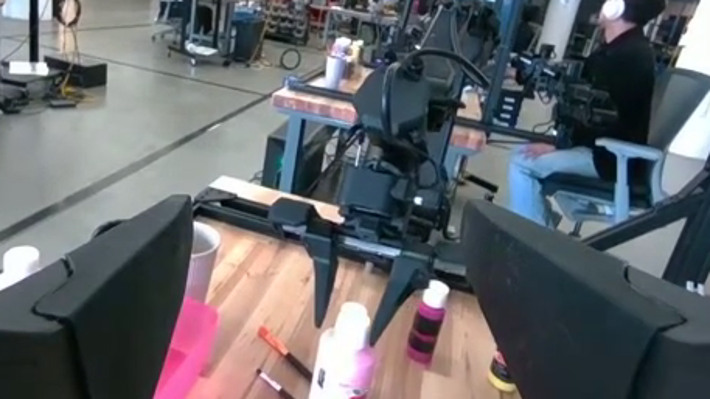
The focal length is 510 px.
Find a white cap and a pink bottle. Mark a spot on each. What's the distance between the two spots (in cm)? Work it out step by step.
White cap: at (22, 260), depth ≈ 42.9 cm
Pink bottle: at (347, 360), depth ≈ 41.5 cm
Difference in the image plane ≈ 28.8 cm
Depth difference = 42.9 - 41.5 = 1.4 cm
Total distance = sqrt(difference in the image plane^2 + depth difference^2) = sqrt(28.8^2 + 1.4^2) = 28.8 cm
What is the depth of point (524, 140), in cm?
186.9
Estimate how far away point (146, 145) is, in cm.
367.4
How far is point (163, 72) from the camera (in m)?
5.676
